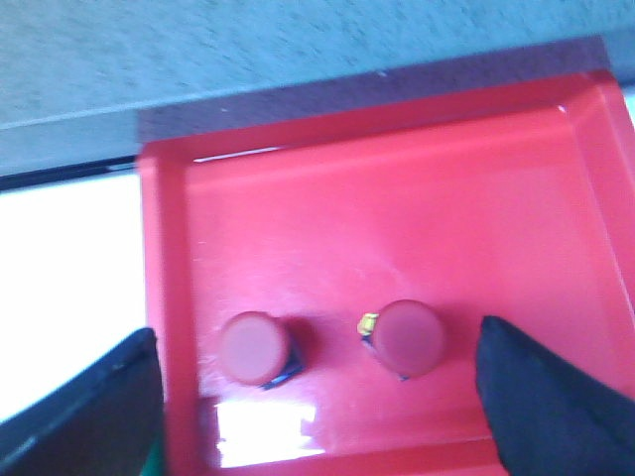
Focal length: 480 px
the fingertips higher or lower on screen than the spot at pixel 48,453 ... higher
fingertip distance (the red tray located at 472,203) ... 0.240m
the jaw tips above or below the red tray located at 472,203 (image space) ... below
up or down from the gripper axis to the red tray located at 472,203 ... down
